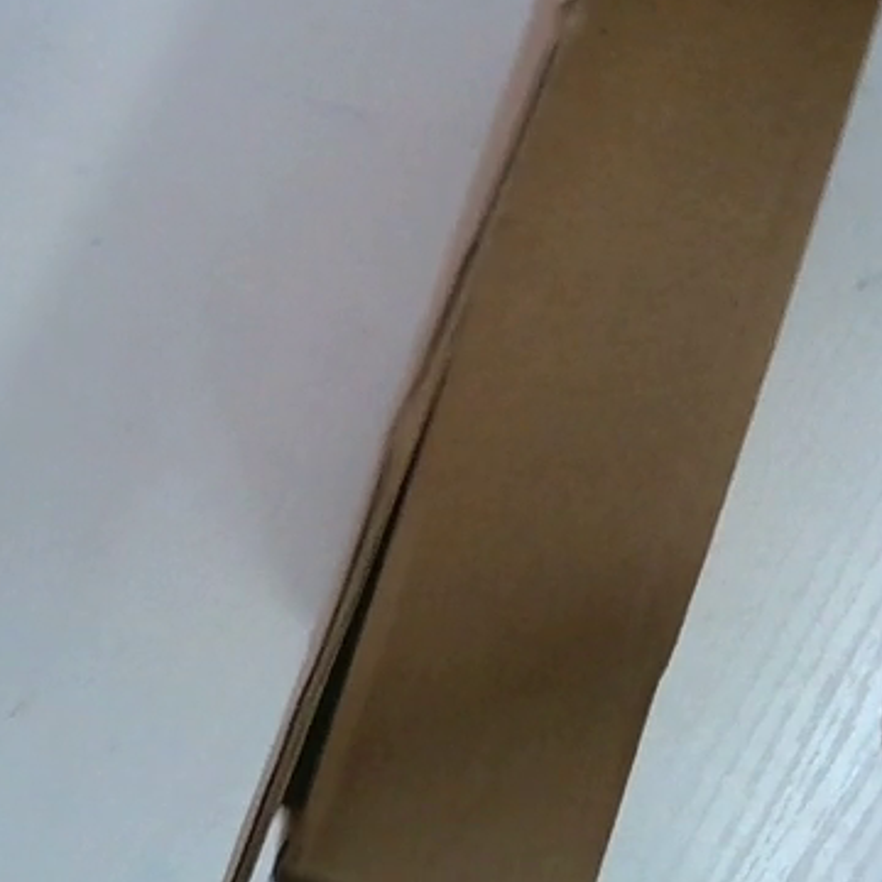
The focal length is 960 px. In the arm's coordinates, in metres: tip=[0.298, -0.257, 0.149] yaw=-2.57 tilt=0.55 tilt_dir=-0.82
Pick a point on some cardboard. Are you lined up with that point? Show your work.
Cardboard: at (599, 363)
Spot straight below the gripper: (454, 633)
Error right in the picture ≈ 0.018 m
Error up in the picture ≈ 0.032 m
Picture right, in the arm's axes = (cos(yaw), sin(yaw)) = (cos(-2.57), sin(-2.57)) = (-0.841, -0.541)
Picture up, in the arm's axes = (-sin(yaw), cos(yaw)) = (0.541, -0.841)
Move = error right * picture right + error up * picture up = 0.018 * (-0.841, -0.541) + 0.032 * (0.541, -0.841) = (0.002, -0.037) m
New position = tip + move = (0.298, -0.257) + (0.002, -0.037) = (0.300, -0.294) m
Distance to move = sqrt(0.002^2 + (-0.037)^2) = 0.037 m
Lined up (within 0.02 m)? 0.037 >= 0.02, so no
